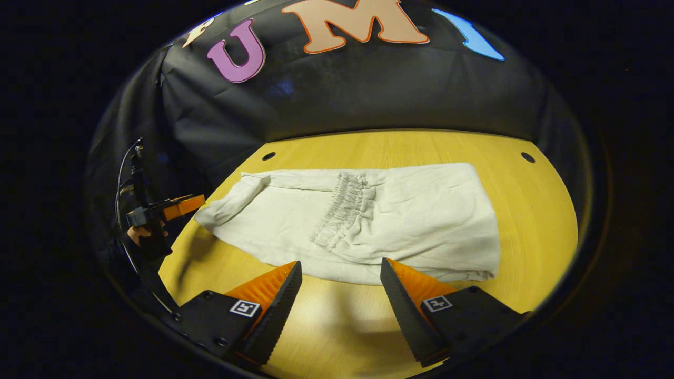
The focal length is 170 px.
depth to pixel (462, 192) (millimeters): 207
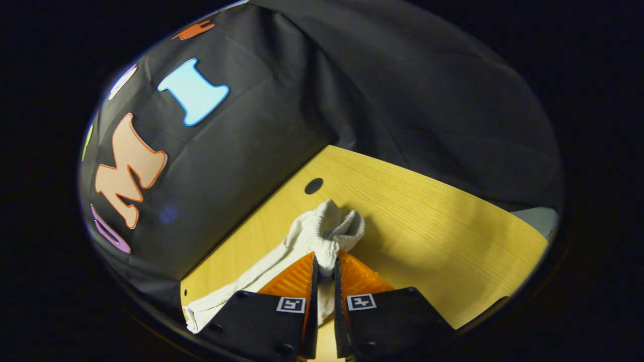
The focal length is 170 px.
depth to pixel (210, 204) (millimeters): 420
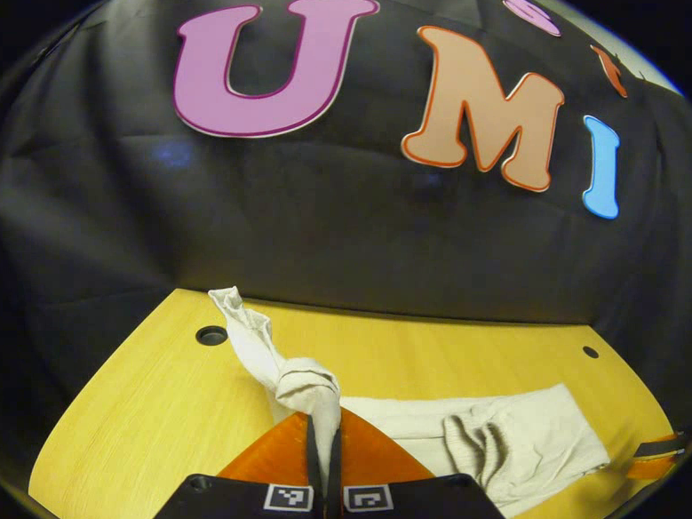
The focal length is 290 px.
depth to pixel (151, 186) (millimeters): 375
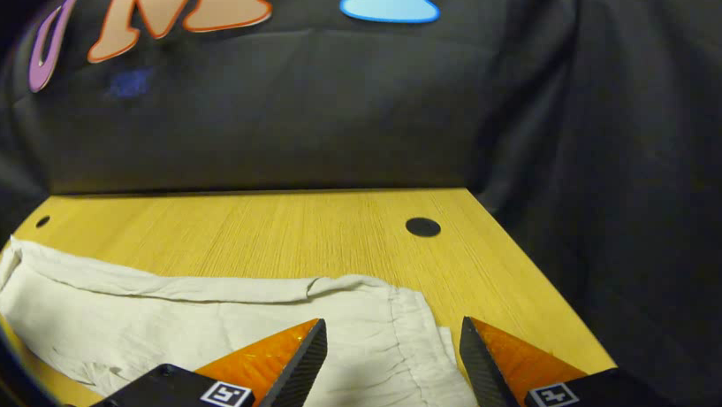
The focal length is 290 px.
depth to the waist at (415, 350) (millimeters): 214
